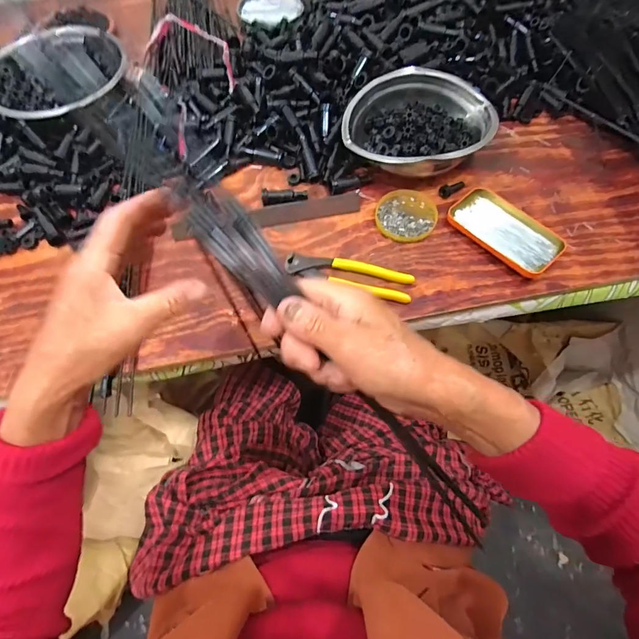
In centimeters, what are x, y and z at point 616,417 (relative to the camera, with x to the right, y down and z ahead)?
(78.6, 26.0, 103.8)

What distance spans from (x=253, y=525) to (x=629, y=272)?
569mm

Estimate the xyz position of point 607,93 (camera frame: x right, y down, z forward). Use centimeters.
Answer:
(43.7, -34.3, 59.5)

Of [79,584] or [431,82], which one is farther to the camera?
[79,584]

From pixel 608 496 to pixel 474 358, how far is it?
1067 millimetres

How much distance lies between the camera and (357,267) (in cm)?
50.9

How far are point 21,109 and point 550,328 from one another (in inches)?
46.57

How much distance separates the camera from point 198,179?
582mm

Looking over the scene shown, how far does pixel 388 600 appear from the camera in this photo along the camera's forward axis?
251 millimetres

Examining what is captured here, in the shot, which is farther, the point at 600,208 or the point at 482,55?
the point at 482,55

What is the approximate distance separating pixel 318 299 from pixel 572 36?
67.1cm

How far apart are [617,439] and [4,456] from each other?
128.4 centimetres

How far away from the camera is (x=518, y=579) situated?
3.277 feet

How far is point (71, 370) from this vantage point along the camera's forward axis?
0.819 ft

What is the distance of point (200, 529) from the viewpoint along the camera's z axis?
1.531 ft

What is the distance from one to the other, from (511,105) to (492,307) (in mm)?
366

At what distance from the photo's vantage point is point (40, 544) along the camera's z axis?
0.911ft

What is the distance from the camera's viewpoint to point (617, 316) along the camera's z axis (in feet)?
3.352

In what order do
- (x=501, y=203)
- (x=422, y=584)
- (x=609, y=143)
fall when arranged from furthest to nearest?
(x=609, y=143) → (x=501, y=203) → (x=422, y=584)

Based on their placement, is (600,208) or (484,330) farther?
(484,330)

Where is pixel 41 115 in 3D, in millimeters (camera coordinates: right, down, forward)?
(-428, -314, 604)

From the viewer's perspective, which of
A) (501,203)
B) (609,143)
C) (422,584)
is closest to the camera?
(422,584)

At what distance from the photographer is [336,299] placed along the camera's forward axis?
0.867 ft
